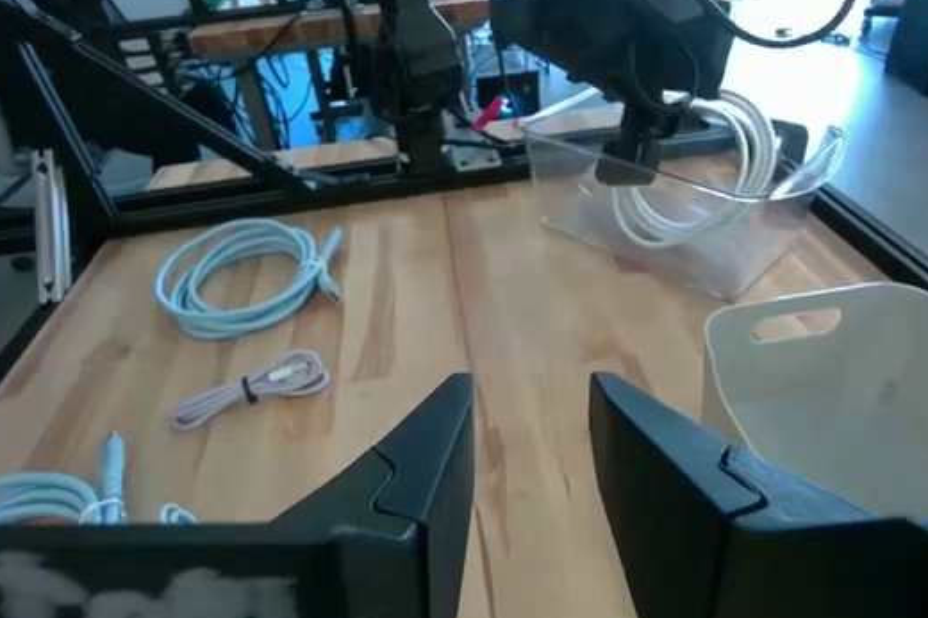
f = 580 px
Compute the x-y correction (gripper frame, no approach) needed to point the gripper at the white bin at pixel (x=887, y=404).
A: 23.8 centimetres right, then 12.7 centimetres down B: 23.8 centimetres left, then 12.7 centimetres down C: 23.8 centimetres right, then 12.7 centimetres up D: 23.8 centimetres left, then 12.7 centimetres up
A
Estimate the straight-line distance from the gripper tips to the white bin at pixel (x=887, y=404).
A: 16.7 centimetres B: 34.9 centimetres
B
